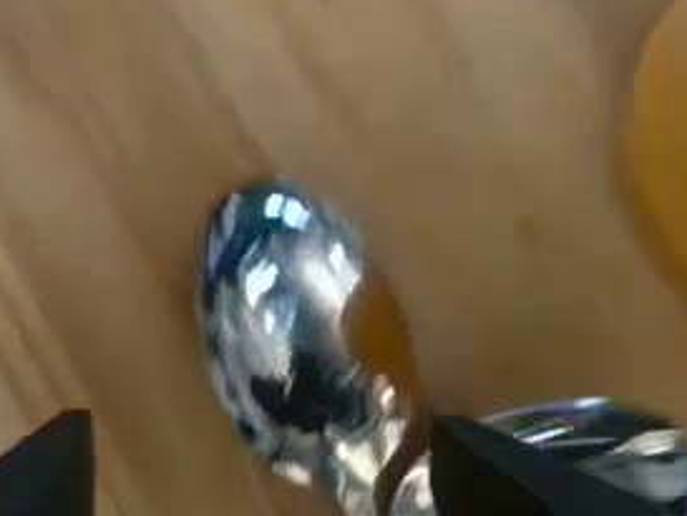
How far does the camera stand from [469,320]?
15.2 cm

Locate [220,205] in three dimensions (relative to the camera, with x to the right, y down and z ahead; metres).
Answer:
(-0.022, -0.009, 0.143)

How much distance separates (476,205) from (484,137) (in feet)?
0.039

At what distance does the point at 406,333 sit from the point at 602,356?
0.119ft

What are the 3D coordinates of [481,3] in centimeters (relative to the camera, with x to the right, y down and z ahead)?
(2.3, -4.4, 15.1)

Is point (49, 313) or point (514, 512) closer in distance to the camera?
point (514, 512)

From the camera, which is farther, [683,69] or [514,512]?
[683,69]

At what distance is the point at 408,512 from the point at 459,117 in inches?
2.75

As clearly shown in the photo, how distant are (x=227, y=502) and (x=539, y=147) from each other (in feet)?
0.277

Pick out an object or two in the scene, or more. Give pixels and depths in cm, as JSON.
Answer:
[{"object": "silver spoon", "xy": [285, 343], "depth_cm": 13.7}]

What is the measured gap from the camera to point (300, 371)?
137 mm

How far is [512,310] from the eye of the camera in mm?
153

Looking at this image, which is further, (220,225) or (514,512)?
(220,225)

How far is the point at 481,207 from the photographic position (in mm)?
152

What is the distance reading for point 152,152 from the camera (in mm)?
141

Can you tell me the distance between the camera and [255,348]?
137 millimetres

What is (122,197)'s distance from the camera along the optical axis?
0.140 meters

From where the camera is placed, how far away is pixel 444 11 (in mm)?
150
